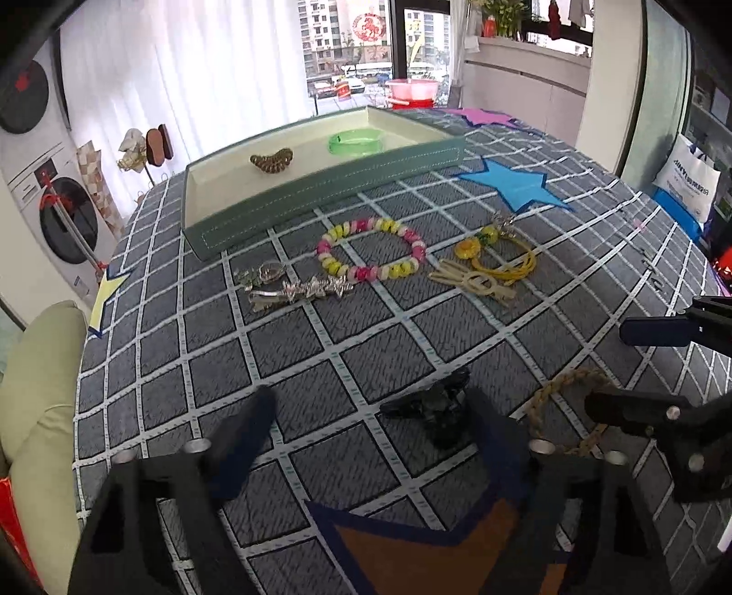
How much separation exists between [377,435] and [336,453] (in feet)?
0.064

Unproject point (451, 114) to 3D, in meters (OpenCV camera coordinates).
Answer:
(0.157, -0.380, 0.426)

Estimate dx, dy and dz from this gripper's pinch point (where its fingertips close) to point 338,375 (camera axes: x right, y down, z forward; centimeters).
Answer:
(-1.5, -0.5, 0.5)

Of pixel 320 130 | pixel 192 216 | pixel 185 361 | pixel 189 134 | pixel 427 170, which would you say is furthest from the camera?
pixel 189 134

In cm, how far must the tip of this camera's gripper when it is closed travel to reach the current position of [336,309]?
5.1

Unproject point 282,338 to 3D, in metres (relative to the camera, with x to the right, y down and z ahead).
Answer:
(-0.048, 0.014, 0.151)

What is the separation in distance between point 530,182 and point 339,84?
1952 millimetres

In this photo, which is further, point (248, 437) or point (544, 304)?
point (544, 304)

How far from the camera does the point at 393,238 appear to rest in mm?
196

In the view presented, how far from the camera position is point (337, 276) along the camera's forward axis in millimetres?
173

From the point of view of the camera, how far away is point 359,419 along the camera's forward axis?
0.396ft

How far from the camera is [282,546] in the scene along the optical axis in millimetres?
85

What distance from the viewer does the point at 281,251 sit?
0.197m

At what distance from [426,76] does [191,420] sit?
8.035 feet

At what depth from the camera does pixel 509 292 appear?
0.159m

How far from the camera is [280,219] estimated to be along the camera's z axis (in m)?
0.215

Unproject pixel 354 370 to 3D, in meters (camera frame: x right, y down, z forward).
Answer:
(-0.007, 0.028, 0.136)

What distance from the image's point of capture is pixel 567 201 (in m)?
0.230

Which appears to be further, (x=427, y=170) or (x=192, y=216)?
(x=427, y=170)

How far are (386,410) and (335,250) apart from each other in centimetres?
11.6

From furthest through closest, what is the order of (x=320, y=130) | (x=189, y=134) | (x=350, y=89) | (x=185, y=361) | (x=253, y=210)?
(x=350, y=89)
(x=189, y=134)
(x=320, y=130)
(x=253, y=210)
(x=185, y=361)

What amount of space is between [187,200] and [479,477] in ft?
1.051

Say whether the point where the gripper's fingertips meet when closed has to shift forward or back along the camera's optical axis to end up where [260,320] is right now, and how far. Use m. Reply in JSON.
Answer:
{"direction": "forward", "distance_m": 0.029}

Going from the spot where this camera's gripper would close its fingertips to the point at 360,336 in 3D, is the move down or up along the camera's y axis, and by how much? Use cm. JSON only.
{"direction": "up", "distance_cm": 2.3}

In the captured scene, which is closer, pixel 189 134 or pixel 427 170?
pixel 427 170

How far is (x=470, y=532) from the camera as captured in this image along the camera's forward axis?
8.5cm

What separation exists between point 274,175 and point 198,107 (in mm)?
1619
